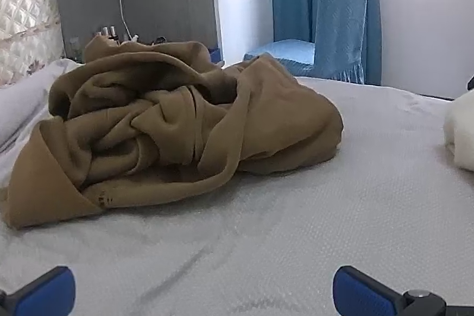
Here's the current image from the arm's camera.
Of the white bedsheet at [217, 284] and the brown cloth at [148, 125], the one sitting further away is the brown cloth.
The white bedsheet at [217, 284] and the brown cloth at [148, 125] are 22.9 centimetres apart.
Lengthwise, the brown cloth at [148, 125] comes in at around 40.2 centimetres.
